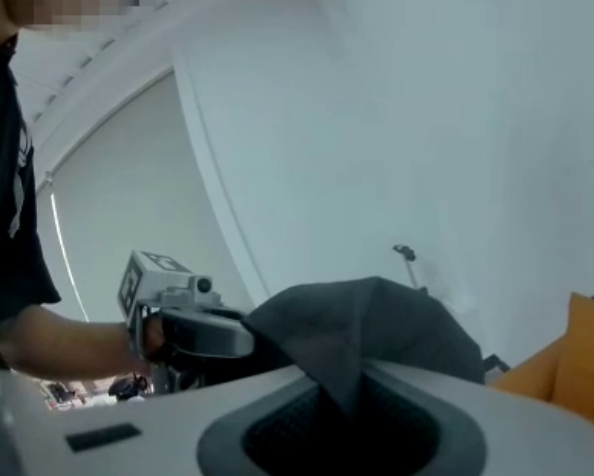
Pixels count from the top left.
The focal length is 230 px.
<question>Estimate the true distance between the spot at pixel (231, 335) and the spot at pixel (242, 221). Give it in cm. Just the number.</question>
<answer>111.5</answer>
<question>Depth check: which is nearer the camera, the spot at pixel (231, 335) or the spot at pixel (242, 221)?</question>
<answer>spot at pixel (231, 335)</answer>
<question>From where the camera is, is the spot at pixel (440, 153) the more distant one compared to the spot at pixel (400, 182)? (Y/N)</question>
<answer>N</answer>
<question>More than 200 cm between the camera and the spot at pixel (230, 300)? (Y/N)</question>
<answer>N</answer>
